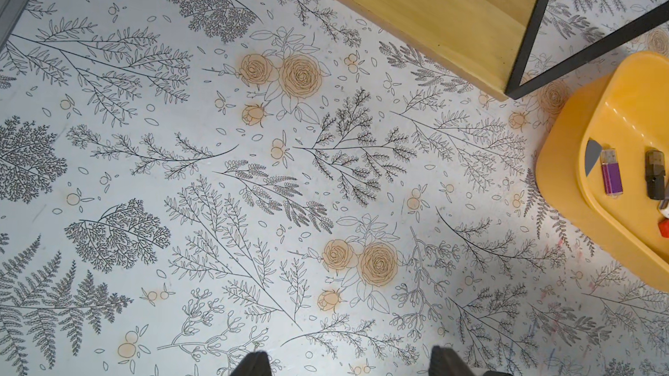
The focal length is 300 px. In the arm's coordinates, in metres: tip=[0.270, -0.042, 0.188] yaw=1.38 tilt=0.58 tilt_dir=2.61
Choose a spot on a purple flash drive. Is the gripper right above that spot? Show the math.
Purple flash drive: at (611, 174)
Where the gripper would land: (301, 266)
Gap right in the picture ≈ 0.339 m
Gap up in the picture ≈ 0.083 m
Picture right, in the arm's axes = (cos(yaw), sin(yaw)) = (cos(1.38), sin(1.38)) = (0.190, 0.982)
Picture up, in the arm's axes = (-sin(yaw), cos(yaw)) = (-0.982, 0.190)
Move = gap right × picture right + gap up × picture up = 0.339 × (0.190, 0.982) + 0.083 × (-0.982, 0.190) = (-0.017, 0.349) m
Goal = tip + move = (0.270, -0.042) + (-0.017, 0.349) = (0.253, 0.307) m
Distance to move = √((-0.017)² + 0.349²) = 0.349 m
Lined up (within 0.02 m)? 0.349 ≥ 0.02, so no
